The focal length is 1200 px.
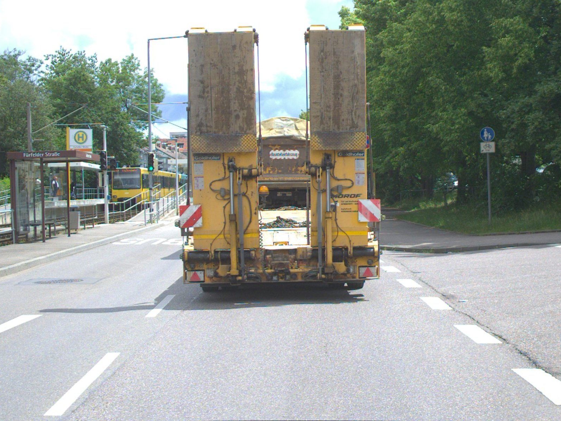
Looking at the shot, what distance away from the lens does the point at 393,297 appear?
16.0m

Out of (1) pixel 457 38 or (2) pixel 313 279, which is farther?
(1) pixel 457 38

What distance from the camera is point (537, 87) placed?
32.0 metres

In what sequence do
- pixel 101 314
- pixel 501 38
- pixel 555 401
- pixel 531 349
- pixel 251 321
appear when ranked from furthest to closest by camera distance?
pixel 501 38
pixel 101 314
pixel 251 321
pixel 531 349
pixel 555 401

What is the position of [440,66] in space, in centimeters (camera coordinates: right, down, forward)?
(498, -446, 3738)

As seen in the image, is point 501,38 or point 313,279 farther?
point 501,38

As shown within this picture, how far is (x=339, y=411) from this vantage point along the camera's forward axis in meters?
8.14

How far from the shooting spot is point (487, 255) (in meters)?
24.4

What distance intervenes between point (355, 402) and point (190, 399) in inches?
46.6

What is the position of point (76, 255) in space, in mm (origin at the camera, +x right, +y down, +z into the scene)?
(-4509, 997, 26665)

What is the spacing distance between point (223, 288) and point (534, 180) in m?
32.1

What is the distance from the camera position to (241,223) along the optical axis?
14.8m

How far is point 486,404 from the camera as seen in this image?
8.36 metres

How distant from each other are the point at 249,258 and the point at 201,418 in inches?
266

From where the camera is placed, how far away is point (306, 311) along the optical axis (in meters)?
14.6

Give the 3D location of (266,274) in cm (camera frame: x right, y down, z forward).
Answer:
(-17, 79, 1499)

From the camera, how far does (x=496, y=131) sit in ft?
113

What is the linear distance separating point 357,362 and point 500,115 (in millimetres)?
25343

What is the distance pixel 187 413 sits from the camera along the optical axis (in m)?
8.15

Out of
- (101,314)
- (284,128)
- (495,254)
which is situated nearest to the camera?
(101,314)

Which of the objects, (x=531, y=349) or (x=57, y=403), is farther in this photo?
(x=531, y=349)

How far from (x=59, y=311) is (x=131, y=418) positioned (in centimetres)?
701

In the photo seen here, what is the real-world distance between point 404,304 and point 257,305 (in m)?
1.86
